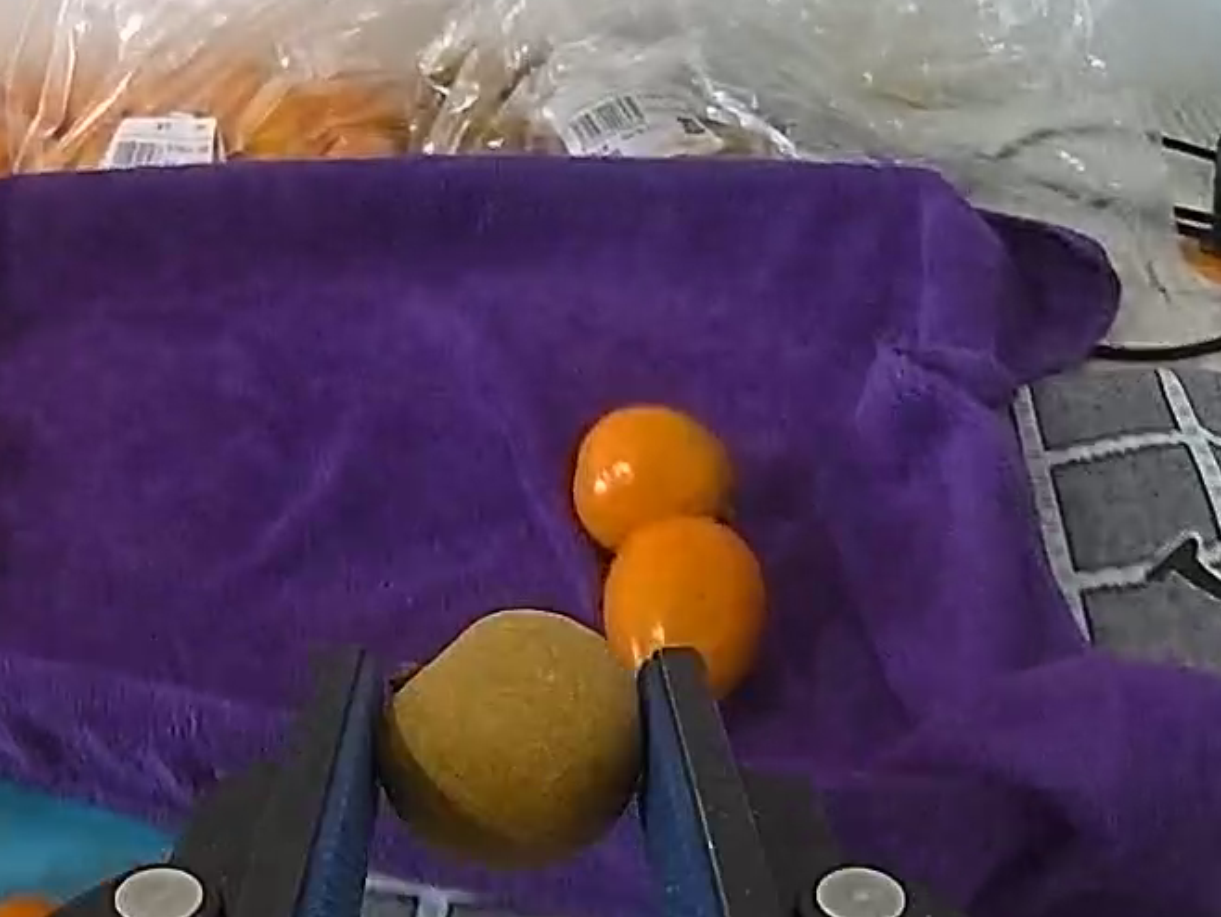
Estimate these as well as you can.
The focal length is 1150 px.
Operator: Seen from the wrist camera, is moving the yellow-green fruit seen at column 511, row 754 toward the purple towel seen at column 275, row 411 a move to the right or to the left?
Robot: Left.
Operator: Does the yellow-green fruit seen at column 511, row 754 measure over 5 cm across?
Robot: No.
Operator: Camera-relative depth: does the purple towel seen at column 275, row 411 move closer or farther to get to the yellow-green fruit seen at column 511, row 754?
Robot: Closer.
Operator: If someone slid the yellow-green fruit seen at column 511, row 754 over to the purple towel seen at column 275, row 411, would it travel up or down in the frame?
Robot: Up.
